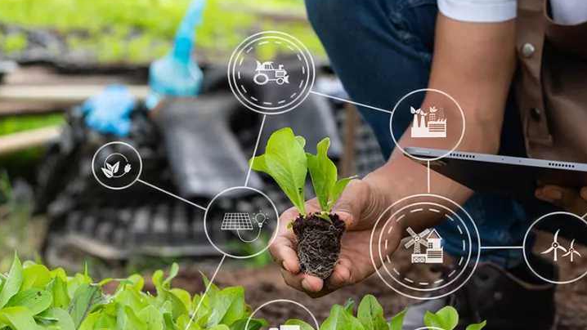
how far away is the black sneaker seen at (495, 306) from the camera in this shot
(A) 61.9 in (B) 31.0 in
A
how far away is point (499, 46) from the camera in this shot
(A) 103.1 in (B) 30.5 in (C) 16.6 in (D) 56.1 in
D
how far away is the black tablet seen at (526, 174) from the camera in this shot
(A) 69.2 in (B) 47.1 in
B
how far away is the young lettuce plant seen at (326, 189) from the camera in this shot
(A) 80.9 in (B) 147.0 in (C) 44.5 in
C
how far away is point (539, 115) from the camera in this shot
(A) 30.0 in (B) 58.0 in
B
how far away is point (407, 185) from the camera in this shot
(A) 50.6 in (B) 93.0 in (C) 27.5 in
A
